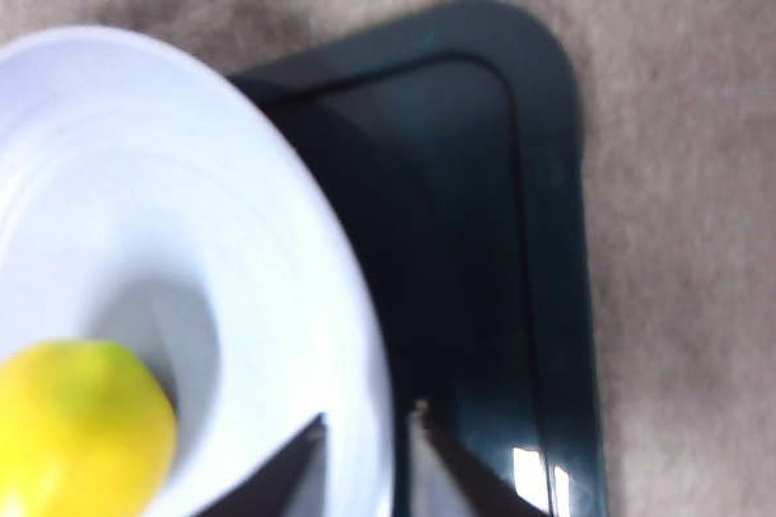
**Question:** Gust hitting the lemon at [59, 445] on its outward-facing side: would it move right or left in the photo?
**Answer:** right

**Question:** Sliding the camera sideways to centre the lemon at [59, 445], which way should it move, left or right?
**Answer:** left

